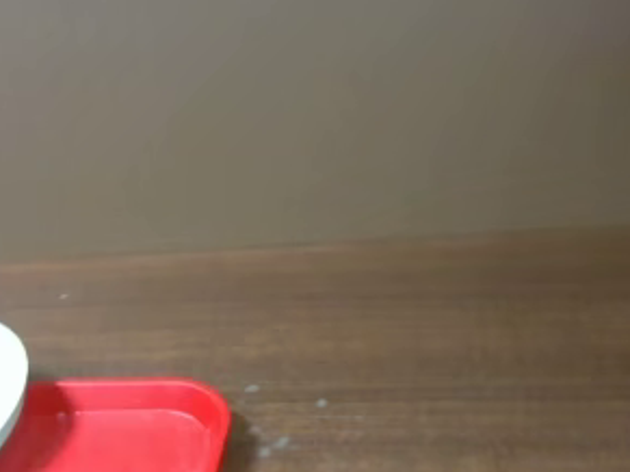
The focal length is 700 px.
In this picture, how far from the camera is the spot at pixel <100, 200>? It's 61.1 centimetres away.
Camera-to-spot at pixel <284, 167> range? Depth: 59.1 centimetres.
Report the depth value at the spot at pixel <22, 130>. Its depth is about 59.0 centimetres.
